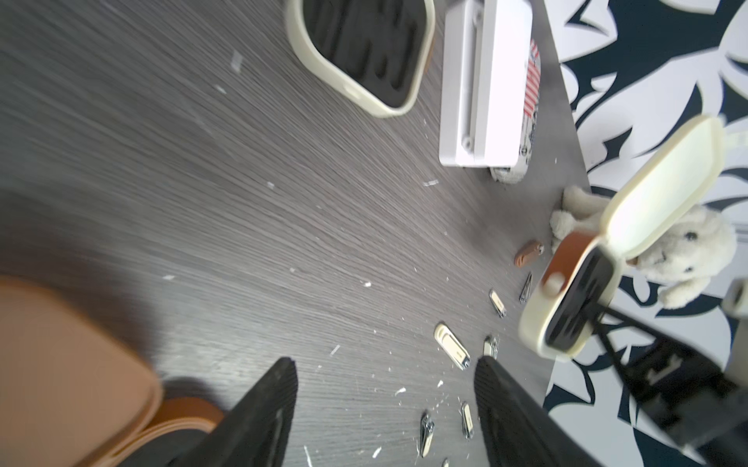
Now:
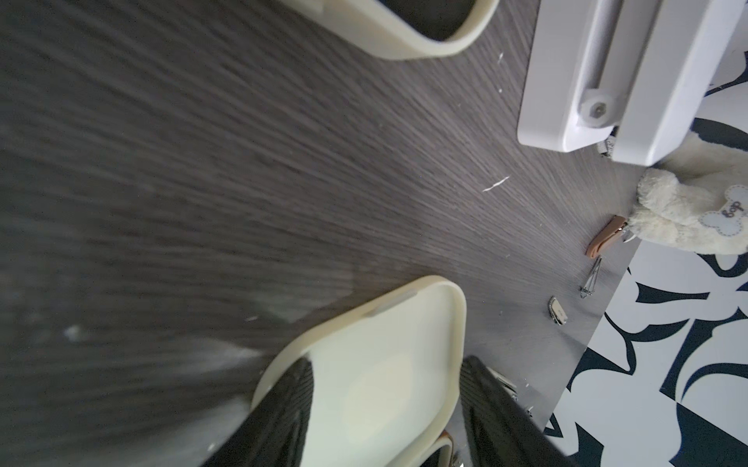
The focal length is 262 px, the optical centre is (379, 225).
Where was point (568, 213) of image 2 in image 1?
[487, 221]
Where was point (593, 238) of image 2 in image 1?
[517, 252]
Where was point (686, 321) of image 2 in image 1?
[625, 349]
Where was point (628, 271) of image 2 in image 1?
hidden
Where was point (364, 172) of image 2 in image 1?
[366, 156]
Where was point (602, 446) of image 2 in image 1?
out of view
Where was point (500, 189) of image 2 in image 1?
[433, 187]
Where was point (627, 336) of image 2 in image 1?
[583, 368]
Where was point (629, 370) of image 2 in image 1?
[590, 401]
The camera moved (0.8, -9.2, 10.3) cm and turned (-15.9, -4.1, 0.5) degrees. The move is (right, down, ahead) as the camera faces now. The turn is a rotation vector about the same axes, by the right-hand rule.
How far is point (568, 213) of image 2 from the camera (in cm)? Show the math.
Same point in image 1: (487, 221)
Lens distortion: small
With the camera's turn undone = (487, 221) rotated by (15.9, 4.1, -0.5) degrees = (515, 143)
Shift in y = 143 − 213 = -70 px
Pixels from centre = 143 − 225 = -82 px
Depth = (focal length × move down − pixels from centre × move ahead) ÷ shift = (262 × (-9.2) − (-82) × 10.3) ÷ (-70) = (-2410.4 − (-844.6)) ÷ (-70) = -1565.8 ÷ (-70) = 22.4 cm
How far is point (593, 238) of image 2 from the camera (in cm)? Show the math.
Same point in image 1: (517, 252)
Lens distortion: small
With the camera's turn undone = (517, 252) rotated by (15.9, 4.1, -0.5) degrees = (544, 177)
Shift in y = 177 − 238 = -61 px
Pixels from centre = 177 − 225 = -48 px
Depth = (focal length × move down − pixels from centre × move ahead) ÷ shift = (262 × (-9.2) − (-48) × 10.3) ÷ (-61) = (-2410.4 − (-494.4)) ÷ (-61) = -1916 ÷ (-61) = 31.4 cm
